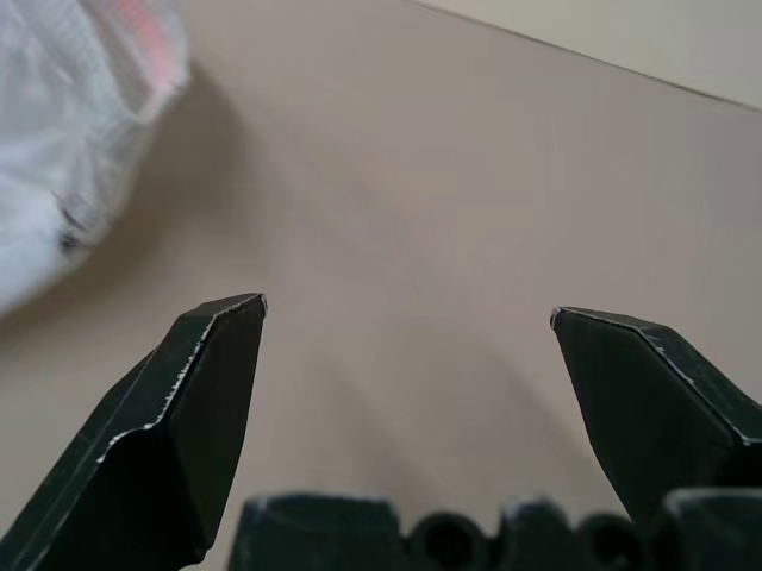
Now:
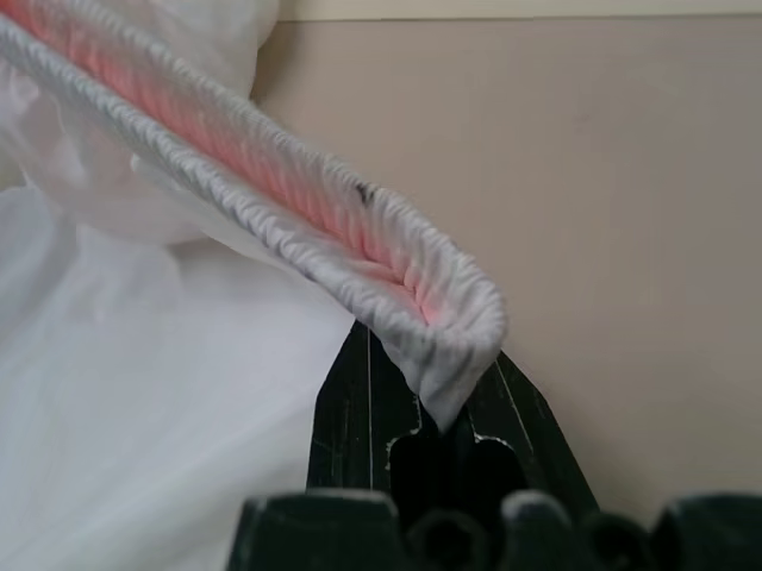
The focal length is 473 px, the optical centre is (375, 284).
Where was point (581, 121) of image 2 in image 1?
[370, 71]
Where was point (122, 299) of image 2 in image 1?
out of view
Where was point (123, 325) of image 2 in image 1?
out of view
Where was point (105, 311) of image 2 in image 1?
out of view
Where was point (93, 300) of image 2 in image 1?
out of view
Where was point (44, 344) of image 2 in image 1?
out of view
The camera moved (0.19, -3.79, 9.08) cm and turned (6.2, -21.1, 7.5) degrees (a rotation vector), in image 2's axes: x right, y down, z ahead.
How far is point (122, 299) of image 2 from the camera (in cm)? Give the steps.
In image 1: out of view, so can't triangulate
Depth by eye ≈ 20.0 cm
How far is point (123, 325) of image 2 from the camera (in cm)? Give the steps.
In image 1: out of view, so can't triangulate
Depth by eye ≈ 19.3 cm
